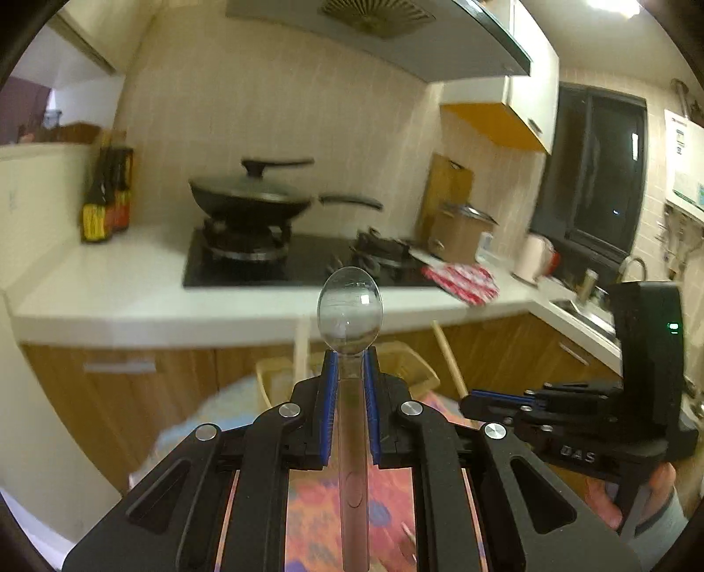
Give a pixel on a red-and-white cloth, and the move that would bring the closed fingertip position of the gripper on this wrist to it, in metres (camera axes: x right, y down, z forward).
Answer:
(462, 282), offset (0.313, -0.061, 0.589)

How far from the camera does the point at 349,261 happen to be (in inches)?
27.72

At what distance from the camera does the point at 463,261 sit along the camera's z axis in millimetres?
998

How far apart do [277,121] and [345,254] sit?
0.517 meters

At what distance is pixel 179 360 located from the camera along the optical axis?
35.2 centimetres

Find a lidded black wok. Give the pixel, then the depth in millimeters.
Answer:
(251, 198), 476 millimeters

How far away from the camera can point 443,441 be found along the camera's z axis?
2.53 inches

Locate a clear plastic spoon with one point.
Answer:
(350,310)

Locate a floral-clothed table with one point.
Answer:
(317,497)

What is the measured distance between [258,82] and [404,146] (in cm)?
64.0

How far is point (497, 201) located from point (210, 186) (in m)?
1.416

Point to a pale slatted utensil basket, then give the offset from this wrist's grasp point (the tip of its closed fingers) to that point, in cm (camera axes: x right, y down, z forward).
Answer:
(405, 365), offset (6.7, 5.8, 19.5)

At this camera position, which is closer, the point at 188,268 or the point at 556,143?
the point at 188,268

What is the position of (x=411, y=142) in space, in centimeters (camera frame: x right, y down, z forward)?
(25.3, -63.7, 101.2)

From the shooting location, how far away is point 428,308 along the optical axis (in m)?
0.559

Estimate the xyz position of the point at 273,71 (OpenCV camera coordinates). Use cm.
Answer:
(-26.3, -73.1, 64.7)

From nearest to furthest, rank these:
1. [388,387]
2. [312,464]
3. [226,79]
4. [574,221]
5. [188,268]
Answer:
[312,464], [388,387], [188,268], [226,79], [574,221]

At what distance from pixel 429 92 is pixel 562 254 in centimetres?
116.4

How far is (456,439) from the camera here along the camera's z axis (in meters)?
0.067

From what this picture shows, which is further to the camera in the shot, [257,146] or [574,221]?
[574,221]

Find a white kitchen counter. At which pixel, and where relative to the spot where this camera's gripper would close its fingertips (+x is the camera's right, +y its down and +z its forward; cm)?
(132,304), offset (-32.4, -1.6, 17.1)

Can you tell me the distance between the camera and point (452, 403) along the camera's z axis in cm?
45.0

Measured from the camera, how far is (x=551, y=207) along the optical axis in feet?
4.283
